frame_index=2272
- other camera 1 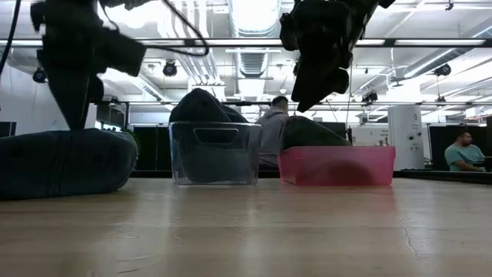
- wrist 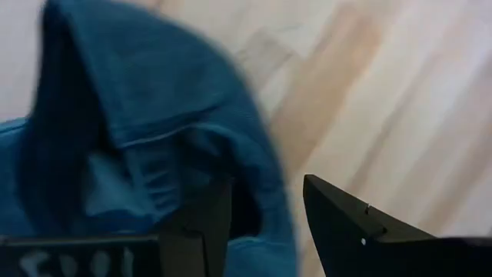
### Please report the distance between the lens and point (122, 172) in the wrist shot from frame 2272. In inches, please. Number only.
6.4

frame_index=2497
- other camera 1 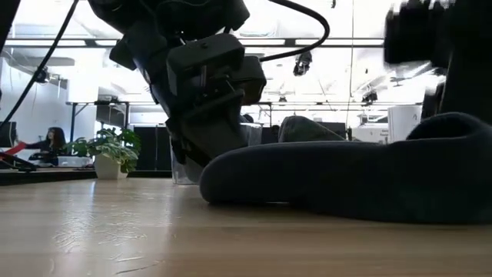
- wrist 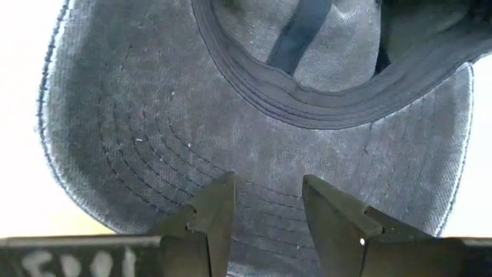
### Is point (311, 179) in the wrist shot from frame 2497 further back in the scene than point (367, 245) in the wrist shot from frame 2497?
yes

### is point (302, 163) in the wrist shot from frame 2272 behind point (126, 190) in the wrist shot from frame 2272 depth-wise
yes

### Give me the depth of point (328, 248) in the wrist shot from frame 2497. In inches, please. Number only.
3.2

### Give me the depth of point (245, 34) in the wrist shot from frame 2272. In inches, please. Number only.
6.4

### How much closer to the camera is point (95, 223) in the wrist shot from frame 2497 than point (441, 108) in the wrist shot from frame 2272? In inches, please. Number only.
4.7

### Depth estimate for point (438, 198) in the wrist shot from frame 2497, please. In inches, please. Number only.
5.5

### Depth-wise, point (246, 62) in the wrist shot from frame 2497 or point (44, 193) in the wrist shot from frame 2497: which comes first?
point (44, 193) in the wrist shot from frame 2497

